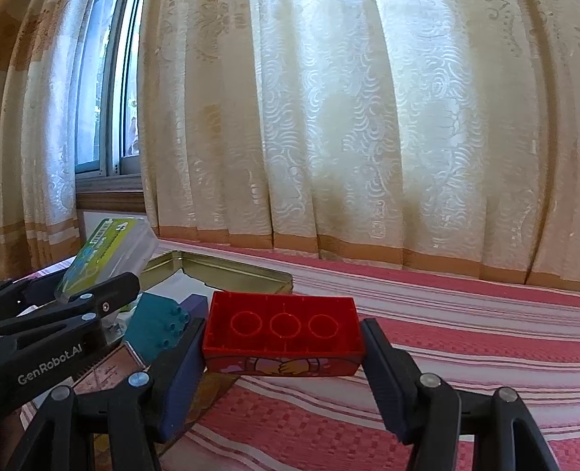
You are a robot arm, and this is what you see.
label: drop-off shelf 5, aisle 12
Prompt: Judging by depth only, is the point at 232,273 nearer to the viewer than the point at 126,257?
Response: No

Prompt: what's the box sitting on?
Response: It's on a surface covered with a red and white striped cloth.

Prompt: which is deeper the point at 158,323 or the red toy brick at 284,337
Reply in plain English.
Response: I'd go with the point at 158,323.

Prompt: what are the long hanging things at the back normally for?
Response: They're curtains, used to cover a window and block light or give privacy.

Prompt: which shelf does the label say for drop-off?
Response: The label says shelf 5.

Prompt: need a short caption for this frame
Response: A gripper holds a red toy brick beside an open box of items, with pale curtains behind.

